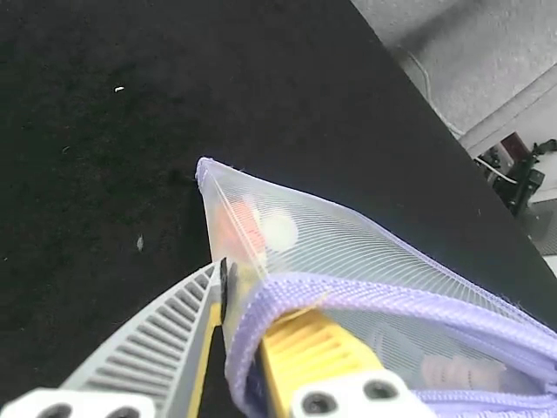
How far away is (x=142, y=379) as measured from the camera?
0.089m

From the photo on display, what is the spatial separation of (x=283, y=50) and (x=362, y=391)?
1.103 ft

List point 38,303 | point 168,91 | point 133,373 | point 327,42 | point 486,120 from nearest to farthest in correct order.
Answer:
point 133,373
point 38,303
point 168,91
point 327,42
point 486,120

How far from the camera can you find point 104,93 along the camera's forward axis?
0.283 m

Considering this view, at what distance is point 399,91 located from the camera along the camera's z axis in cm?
41.7

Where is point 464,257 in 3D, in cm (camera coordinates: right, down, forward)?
(19.7, 5.4, 40.1)

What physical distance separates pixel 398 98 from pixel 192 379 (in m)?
0.381

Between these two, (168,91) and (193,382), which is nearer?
(193,382)

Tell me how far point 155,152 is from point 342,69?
208mm

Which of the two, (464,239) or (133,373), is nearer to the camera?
(133,373)

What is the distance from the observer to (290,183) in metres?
0.333

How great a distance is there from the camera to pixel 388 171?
1.261 ft

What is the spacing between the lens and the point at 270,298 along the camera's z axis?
0.113m

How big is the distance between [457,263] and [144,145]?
1.032 ft

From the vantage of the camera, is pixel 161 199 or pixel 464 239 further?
pixel 464 239

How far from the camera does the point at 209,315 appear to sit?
0.121 metres

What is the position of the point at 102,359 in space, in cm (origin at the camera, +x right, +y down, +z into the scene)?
(-3.9, 3.6, 9.2)

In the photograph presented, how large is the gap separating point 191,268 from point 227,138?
0.108m

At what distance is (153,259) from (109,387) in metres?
0.191

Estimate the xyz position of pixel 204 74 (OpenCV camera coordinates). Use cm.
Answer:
(-5.2, -10.5, 32.2)

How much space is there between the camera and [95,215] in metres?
0.261

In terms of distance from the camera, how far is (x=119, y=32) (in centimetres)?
29.9

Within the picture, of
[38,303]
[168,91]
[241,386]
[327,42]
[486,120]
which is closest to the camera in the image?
[241,386]
